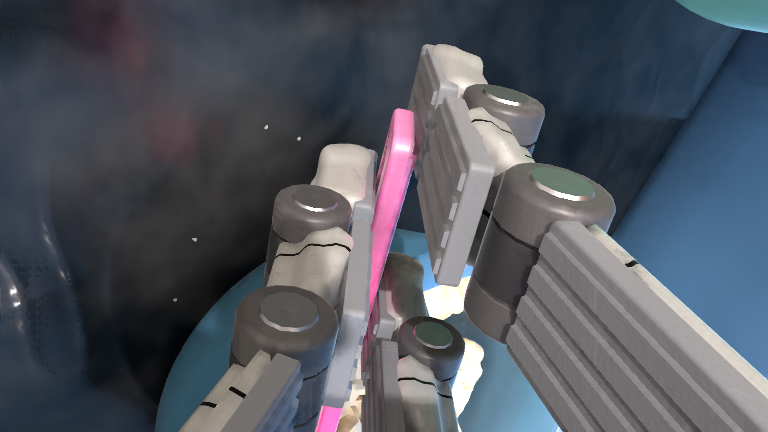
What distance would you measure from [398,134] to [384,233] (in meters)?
0.022

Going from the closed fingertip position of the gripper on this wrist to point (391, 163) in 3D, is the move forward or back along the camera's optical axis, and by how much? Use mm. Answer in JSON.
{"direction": "back", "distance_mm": 18}

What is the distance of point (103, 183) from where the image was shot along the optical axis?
21.8 centimetres

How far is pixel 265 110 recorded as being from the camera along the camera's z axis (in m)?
0.240

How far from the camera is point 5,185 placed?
0.200 metres

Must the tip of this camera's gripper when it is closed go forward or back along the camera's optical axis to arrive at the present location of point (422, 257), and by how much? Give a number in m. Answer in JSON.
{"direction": "forward", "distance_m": 0.057}

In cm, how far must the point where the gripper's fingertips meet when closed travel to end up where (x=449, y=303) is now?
14.9

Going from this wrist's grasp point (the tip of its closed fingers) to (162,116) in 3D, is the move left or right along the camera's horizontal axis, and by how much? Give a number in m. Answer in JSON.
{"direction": "left", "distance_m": 0.072}

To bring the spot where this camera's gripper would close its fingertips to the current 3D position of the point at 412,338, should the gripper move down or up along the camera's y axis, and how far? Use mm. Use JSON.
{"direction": "down", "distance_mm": 24}

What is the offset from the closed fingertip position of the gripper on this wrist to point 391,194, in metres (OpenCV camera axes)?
(0.003, -0.006, -0.014)

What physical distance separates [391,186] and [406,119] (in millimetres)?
14

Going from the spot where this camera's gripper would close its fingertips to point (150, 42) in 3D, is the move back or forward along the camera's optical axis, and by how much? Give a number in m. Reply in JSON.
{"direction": "forward", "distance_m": 0.058}

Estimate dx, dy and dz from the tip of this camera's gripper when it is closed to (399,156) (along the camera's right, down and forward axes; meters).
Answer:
(0.004, -0.013, -0.019)

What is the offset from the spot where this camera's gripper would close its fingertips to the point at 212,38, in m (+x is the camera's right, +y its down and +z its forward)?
(-0.055, -0.060, 0.069)

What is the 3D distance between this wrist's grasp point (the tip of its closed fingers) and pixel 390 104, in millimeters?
134

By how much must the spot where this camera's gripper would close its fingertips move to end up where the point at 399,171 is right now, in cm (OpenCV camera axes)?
(0.4, -1.1, -1.7)

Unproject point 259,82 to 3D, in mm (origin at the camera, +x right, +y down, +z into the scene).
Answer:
(-44, -47, 234)

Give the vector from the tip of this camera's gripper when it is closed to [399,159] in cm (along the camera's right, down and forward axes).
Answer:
(0.4, -1.3, -1.9)

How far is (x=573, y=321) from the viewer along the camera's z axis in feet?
0.240

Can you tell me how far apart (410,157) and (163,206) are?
0.135m
